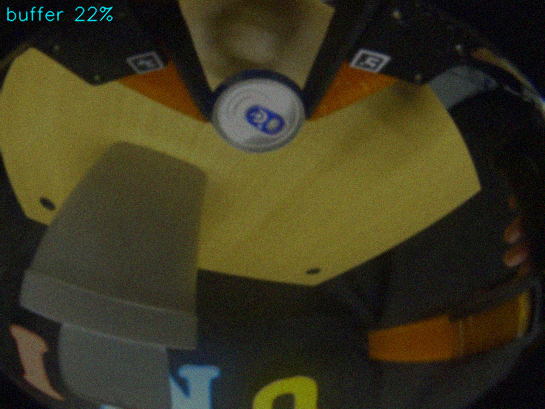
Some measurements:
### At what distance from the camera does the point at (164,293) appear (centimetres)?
17.3

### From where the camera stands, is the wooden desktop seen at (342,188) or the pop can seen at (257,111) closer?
pop can

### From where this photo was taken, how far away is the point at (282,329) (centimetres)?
60.8

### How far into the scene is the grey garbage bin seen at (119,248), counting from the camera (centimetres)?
17.1

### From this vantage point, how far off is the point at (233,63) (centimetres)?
19.3

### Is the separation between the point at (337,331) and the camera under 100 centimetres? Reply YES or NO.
YES.

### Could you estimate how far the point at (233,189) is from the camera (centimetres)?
36.5

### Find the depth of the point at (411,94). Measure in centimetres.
22.3

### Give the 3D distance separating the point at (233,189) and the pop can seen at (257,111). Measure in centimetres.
25.0

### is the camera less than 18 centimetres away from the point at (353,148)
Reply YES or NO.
NO.

